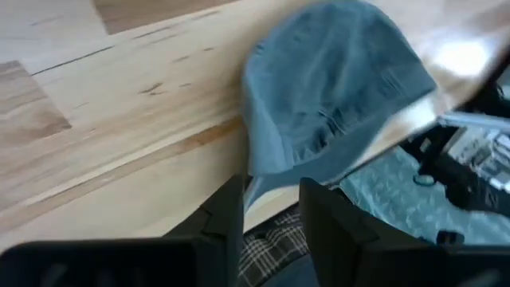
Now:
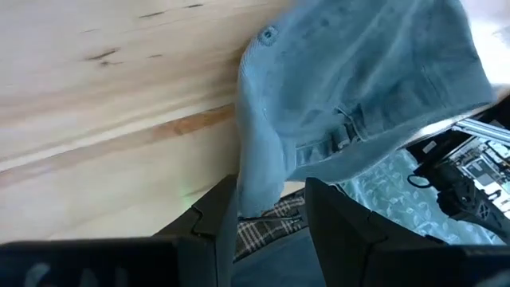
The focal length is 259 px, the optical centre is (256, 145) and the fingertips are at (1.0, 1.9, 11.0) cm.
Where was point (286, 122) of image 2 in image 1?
[280, 123]
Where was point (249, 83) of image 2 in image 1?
[251, 87]
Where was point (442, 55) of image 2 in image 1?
[391, 60]
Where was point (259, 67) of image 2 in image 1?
[256, 74]
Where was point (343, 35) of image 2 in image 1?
[311, 46]
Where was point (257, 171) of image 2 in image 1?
[265, 163]
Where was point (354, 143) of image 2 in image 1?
[338, 138]
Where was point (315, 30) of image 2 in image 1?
[291, 44]
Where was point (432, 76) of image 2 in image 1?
[388, 77]
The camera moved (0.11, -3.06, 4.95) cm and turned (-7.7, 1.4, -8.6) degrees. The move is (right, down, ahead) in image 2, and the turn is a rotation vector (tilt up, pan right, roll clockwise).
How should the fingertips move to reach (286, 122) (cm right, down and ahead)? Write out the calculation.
Same point in image 1: (280, 123)
Lens distortion: small
With the camera's turn undone = (280, 123) rotated by (7.7, -1.4, 8.6) degrees = (280, 91)
Shift in y = 91 − 122 = -31 px
Pixels from centre = 91 − 145 = -54 px
Depth = (focal length × move down − pixels from centre × move ahead) / shift = (259 × (-3.06) − (-54) × 4.95) / (-31) = (-792.54 − (-267.3)) / (-31) = -525.24 / (-31) = 16.9 cm
Right of the camera = (x − centre x) × depth / focal length = (286 − 256) × 16.9 / 259 = 2.0 cm
Down from the camera = (y − centre y) × depth / focal length = (122 − 145) × 16.9 / 259 = -1.5 cm
From the fingertips = (right, down, depth) − fingertips = (2.0, -1.5, 16.9) − (1.0, 1.9, 11.0) = (1.0, -3.4, 5.9) cm
Between the fingers? no
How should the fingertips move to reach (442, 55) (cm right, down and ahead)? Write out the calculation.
Same point in image 1: (391, 60)
Lens distortion: small
With the camera's turn undone = (391, 60) rotated by (7.7, -1.4, 8.6) degrees = (404, 43)
Shift in x = 404 − 442 = -38 px
Pixels from centre = 404 − 256 = 148 px
Depth = (focal length × move right − pixels from centre × move ahead) / shift = (259 × 0.11 − 148 × 4.95) / (-38) = (28.49 − 732.6) / (-38) = -704.11 / (-38) = 18.5 cm
Right of the camera ≈ 13.5 cm
Down from the camera ≈ -6.6 cm
From the fingertips = (right, down, depth) − fingertips = (13.5, -6.6, 18.5) − (1.0, 1.9, 11.0) = (12.5, -8.5, 7.5) cm
Between the fingers? no
